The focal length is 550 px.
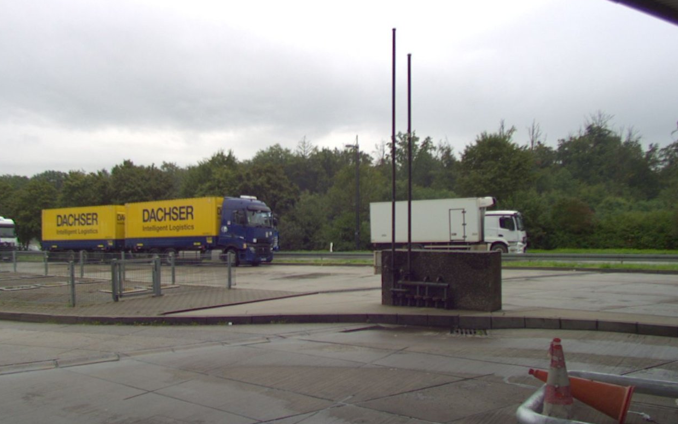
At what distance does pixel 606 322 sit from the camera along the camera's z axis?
8.87 metres

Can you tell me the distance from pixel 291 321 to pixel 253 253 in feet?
68.7

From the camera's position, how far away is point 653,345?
772 cm

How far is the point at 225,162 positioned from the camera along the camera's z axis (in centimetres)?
5557

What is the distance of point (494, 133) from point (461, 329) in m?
39.3

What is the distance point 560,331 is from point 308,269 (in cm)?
1992

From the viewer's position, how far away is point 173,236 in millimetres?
32424

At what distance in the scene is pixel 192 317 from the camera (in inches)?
370

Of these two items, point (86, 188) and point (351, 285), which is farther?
point (86, 188)

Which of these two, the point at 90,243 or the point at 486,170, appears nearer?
the point at 90,243

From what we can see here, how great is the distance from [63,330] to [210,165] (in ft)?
150

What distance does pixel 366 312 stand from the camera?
989cm

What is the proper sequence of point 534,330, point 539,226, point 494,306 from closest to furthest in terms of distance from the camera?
point 534,330, point 494,306, point 539,226

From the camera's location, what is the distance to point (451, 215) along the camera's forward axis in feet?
122

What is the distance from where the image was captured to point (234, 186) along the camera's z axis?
5300 cm

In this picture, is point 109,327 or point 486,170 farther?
point 486,170

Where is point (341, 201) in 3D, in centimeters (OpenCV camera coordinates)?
(13, -99, 5122)

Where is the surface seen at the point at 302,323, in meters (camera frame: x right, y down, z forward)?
(-0.65, 1.88, 9.44)

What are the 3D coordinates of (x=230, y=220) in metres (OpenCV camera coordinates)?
(-6.22, 0.43, 30.62)

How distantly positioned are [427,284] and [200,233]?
2330 cm

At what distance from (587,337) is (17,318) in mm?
9837

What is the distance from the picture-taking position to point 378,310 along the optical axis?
10.3 metres

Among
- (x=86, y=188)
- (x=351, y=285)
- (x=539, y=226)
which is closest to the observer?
(x=351, y=285)
